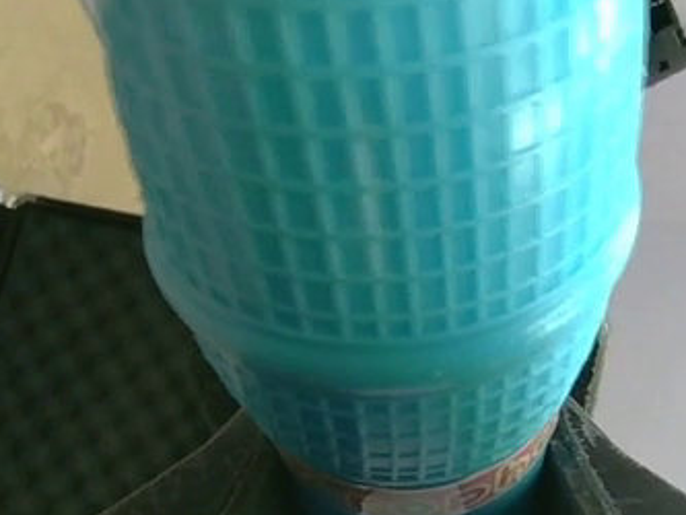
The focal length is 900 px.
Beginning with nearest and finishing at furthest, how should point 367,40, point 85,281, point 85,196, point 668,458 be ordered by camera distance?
point 367,40 < point 85,281 < point 668,458 < point 85,196

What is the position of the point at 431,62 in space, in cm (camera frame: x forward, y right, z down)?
(5.2, 0.5, -1.1)

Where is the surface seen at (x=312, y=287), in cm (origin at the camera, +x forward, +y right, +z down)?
(6.3, -0.2, 0.2)

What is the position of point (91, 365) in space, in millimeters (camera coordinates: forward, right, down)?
(686, -186, 81)

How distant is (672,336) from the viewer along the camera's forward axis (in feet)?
2.701

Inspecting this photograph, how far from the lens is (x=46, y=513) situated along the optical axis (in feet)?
2.136

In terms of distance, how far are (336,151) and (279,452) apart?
0.158 ft

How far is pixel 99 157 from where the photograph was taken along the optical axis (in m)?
0.877

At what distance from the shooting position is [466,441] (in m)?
0.079

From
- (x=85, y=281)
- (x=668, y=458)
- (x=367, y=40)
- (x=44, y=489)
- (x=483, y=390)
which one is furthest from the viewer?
(x=668, y=458)

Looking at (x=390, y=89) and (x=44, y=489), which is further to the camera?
(x=44, y=489)

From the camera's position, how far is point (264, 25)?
5.1 cm

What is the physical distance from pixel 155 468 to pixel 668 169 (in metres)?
0.545

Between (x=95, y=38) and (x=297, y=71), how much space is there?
2.824 feet

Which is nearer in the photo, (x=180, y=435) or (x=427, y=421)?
(x=427, y=421)

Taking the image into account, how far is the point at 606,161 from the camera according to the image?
0.063 metres

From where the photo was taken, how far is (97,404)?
26.67 inches

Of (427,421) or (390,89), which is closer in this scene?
(390,89)

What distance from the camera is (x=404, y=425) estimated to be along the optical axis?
0.075m

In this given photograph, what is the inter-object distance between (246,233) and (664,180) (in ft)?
2.834

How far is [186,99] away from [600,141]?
1.09 inches

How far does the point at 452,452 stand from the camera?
0.261 ft

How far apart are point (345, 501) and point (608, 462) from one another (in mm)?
29
